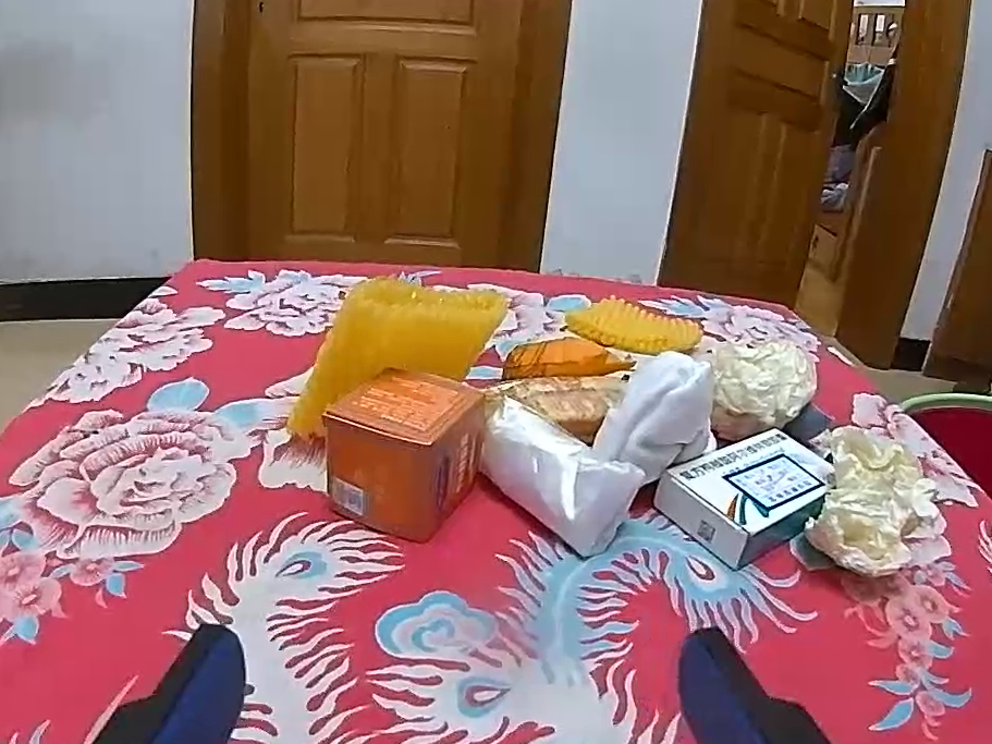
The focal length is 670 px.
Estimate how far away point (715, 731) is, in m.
0.094
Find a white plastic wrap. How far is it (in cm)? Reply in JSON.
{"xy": [877, 499], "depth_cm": 23.3}
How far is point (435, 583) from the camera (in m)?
0.230
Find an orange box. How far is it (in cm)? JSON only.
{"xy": [399, 440], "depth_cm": 22.9}
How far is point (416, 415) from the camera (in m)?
0.240
